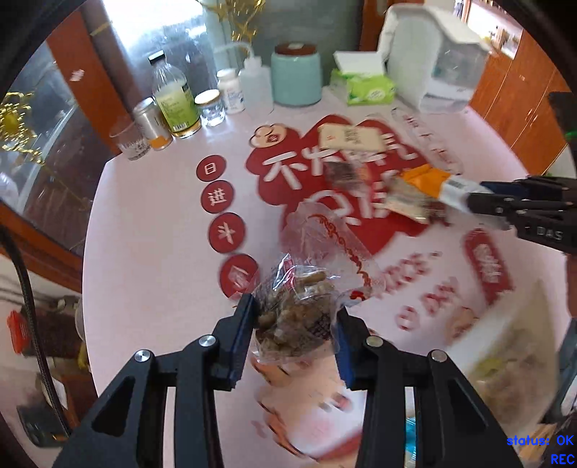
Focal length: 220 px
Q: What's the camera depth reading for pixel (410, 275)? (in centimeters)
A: approximately 25.9 cm
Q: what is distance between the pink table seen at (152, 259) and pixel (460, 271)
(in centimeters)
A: approximately 46.0 cm
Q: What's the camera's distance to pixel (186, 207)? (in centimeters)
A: approximately 31.8 cm
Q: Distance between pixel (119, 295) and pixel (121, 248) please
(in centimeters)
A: approximately 8.2 cm
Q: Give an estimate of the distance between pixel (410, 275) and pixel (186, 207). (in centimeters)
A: approximately 34.0 cm
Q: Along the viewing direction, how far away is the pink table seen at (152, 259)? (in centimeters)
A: approximately 28.5 cm
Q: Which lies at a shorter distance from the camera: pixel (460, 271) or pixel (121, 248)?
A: pixel (460, 271)
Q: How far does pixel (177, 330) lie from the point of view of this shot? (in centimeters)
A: approximately 24.4 cm
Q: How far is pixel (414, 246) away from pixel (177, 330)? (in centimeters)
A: approximately 33.7 cm
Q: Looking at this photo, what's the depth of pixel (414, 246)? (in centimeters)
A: approximately 27.5 cm
